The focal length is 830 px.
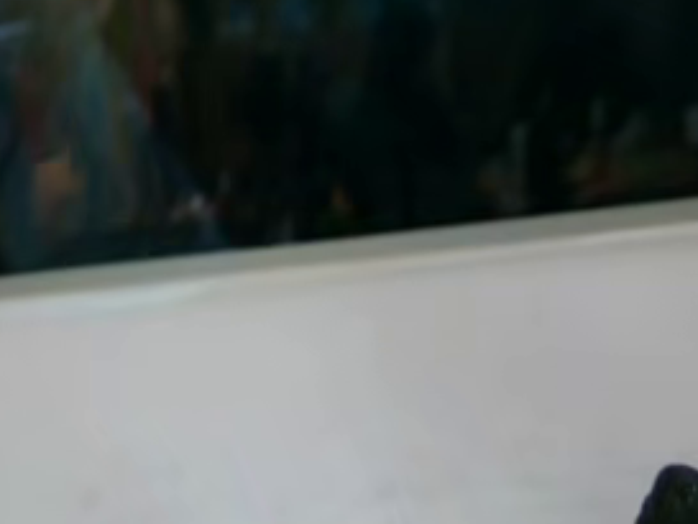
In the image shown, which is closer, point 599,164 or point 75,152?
point 75,152

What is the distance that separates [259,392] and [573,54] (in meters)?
0.411

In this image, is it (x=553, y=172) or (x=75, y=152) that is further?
(x=553, y=172)

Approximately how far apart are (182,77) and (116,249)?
0.170 meters

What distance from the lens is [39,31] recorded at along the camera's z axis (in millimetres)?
700

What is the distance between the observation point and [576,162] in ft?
2.551

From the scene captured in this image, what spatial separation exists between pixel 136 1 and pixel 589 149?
0.425 metres

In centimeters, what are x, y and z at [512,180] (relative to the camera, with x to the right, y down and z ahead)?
(14.5, -7.5, 77.5)

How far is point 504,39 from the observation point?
0.745 m

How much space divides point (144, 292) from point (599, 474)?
448 millimetres

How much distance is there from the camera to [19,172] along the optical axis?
0.729 m

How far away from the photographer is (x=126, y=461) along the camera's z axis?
2.510 feet

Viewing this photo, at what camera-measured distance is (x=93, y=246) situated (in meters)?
0.752

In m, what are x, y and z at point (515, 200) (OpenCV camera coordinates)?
(0.147, -0.057, 0.780)

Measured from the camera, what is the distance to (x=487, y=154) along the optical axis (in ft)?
2.519

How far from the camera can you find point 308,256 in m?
0.758

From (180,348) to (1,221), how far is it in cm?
20.6

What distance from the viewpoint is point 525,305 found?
0.766 m

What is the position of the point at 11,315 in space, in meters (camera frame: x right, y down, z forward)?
(-0.307, 0.050, 0.726)

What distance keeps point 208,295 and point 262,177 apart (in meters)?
0.117
